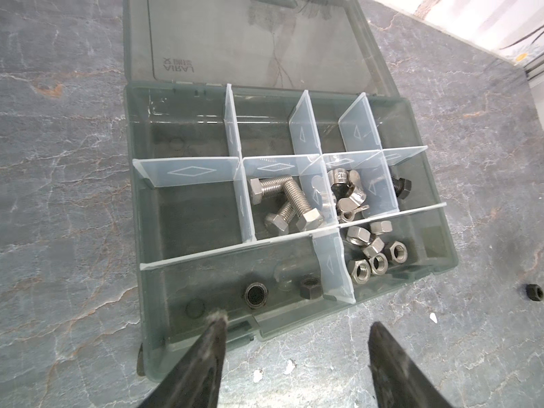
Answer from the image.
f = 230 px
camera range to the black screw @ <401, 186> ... 26.8 cm.
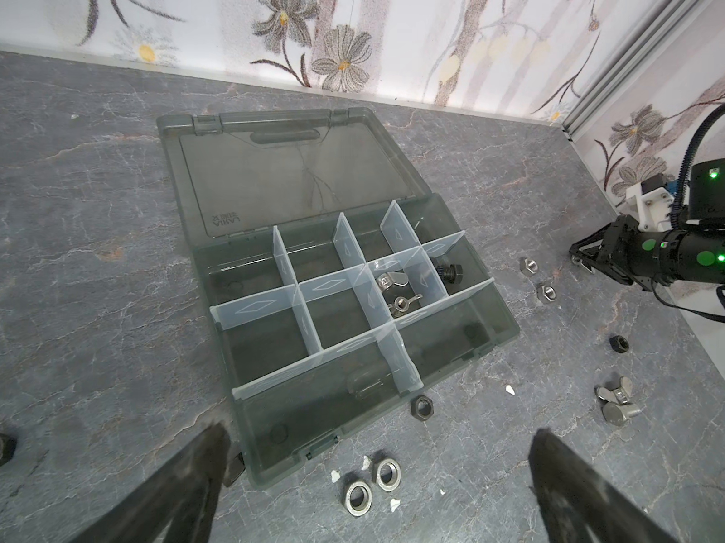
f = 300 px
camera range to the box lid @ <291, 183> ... 40.1 cm.
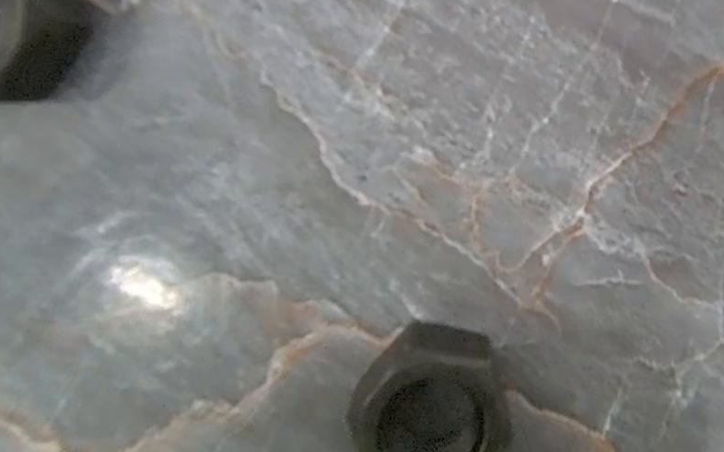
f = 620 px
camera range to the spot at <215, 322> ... 10.4 cm.
